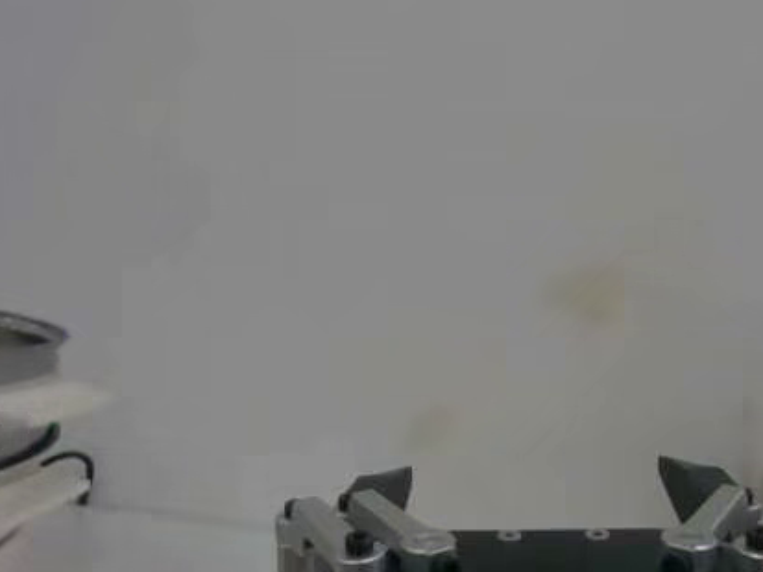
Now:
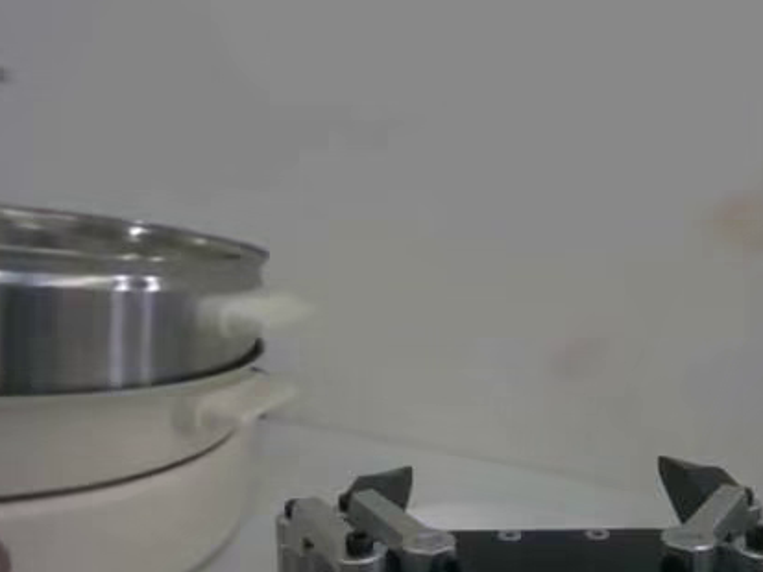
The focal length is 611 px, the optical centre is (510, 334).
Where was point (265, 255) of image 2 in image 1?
[64, 336]
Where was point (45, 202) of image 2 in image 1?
out of view
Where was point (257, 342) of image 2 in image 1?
[48, 432]
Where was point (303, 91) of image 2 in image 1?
[141, 158]
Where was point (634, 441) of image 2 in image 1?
[487, 513]
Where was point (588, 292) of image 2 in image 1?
[437, 364]
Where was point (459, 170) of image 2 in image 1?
[304, 243]
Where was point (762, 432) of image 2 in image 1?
[610, 498]
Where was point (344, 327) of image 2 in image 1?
[181, 403]
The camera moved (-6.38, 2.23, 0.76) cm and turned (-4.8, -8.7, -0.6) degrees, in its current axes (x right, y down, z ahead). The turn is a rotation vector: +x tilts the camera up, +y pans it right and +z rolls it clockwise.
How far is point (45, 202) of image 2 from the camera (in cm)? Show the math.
In image 1: out of view, so can't triangulate
Estimated depth ≈ 72.3 cm
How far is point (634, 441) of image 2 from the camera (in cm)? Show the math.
In image 1: (487, 513)
Lens distortion: small
With the camera's turn undone = (487, 513) rotated by (4.8, 8.7, 0.6) degrees = (578, 460)
Shift in x = 578 − 634 = -56 px
Pixels from centre = 578 − 510 = 68 px
Depth = (focal length × move right − pixels from centre × move ahead) ÷ shift = (611 × (-6.38) − 68 × 0.76) ÷ (-56) = (-3898.18 − 51.68) ÷ (-56) = -3949.86 ÷ (-56) = 70.5 cm
